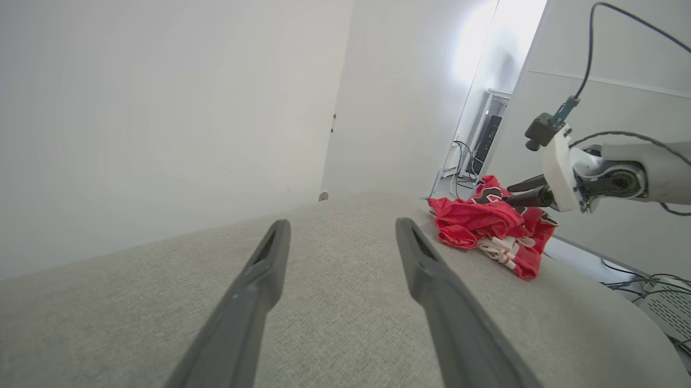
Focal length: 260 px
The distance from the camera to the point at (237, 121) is 45.1 cm.
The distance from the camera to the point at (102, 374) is 13.5 cm.
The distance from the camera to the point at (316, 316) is 20.4 cm.
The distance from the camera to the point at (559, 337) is 25.1 cm.
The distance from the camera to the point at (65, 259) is 32.8 cm.
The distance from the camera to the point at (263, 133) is 49.9 cm.
